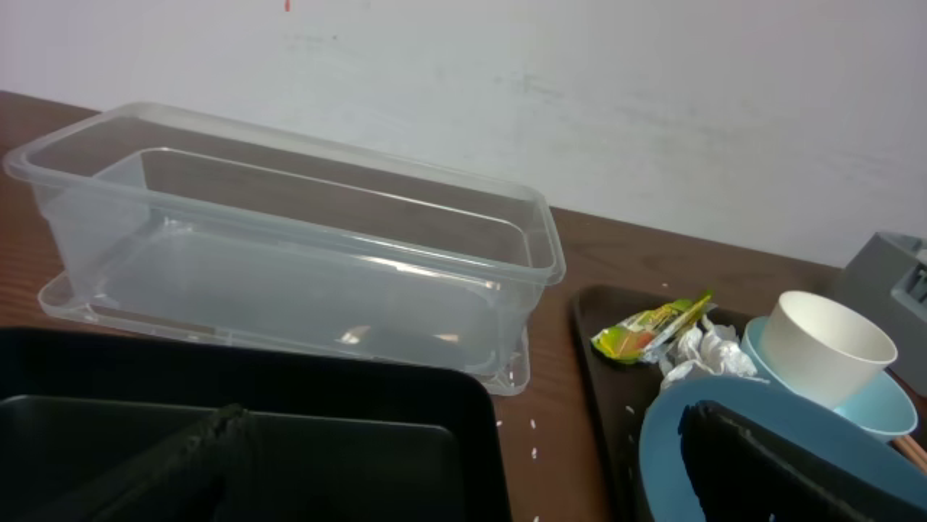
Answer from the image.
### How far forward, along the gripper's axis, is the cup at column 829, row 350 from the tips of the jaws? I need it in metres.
0.178 metres.

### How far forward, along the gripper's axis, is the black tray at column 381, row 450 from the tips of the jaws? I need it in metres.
0.122 metres.

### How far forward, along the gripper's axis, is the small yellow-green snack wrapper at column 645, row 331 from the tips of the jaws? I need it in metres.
0.255 metres.

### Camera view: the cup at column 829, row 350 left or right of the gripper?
Right.

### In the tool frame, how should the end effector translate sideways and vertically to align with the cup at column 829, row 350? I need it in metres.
0.238 metres to the right and 0.114 metres down.

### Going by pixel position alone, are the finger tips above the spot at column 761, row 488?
Yes.

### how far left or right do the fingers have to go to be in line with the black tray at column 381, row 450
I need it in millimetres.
48 millimetres to the left.

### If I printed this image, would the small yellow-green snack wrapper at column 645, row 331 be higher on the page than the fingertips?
Yes.

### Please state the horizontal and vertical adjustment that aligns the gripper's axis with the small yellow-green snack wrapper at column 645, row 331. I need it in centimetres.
14.8 centimetres to the right and 15.2 centimetres down.

